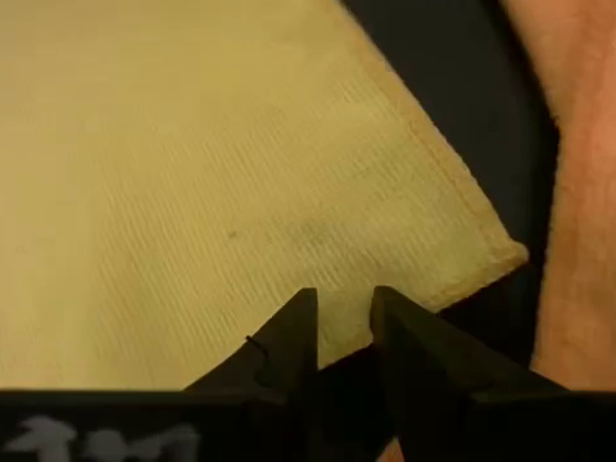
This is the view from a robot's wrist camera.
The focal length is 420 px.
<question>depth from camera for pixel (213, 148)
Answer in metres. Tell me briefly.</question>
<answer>Pixel (213, 148) sits 0.122 m from the camera.</answer>
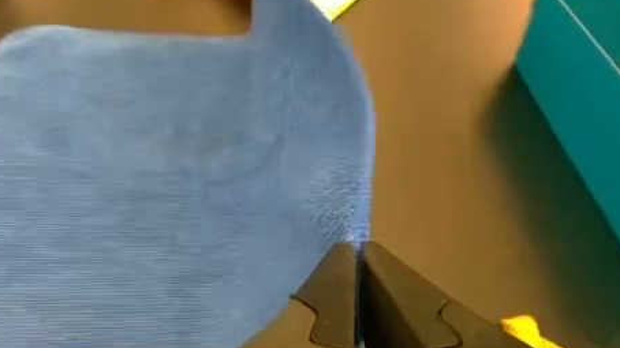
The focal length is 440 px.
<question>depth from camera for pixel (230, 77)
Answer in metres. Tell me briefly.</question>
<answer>Pixel (230, 77) sits 0.299 m from the camera.</answer>
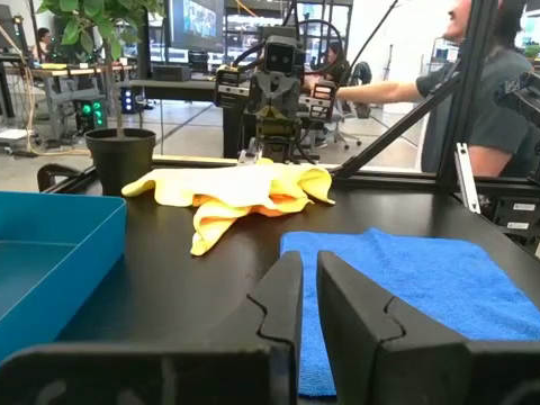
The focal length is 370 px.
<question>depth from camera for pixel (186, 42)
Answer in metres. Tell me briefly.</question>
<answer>Pixel (186, 42) sits 1.374 m from the camera.</answer>
